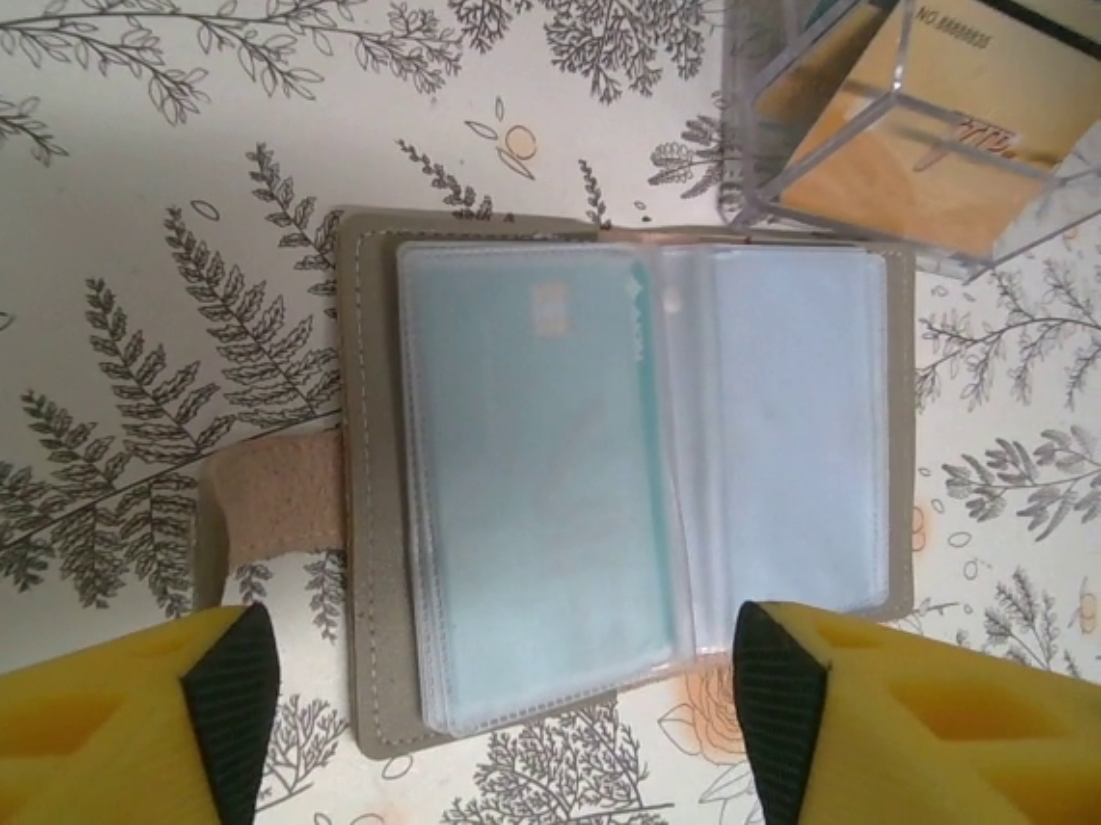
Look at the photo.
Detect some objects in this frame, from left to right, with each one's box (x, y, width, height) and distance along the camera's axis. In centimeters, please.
1. open card holder wallet: [339, 210, 575, 548]; 15.6 cm
2. teal card: [399, 245, 278, 489]; 15.3 cm

